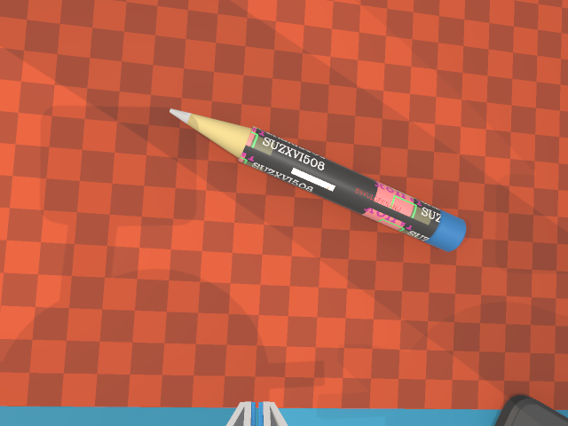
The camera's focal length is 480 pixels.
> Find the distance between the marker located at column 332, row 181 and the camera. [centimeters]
I'd say 19.0 cm.
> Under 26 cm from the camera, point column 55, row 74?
yep
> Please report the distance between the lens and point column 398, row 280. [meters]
Roughly 0.210 m from the viewpoint.
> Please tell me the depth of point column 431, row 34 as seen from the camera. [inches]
Its depth is about 8.6 in.
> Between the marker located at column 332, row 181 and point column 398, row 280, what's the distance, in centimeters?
Roughly 5.5 cm.
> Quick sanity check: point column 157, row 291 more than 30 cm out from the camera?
nope
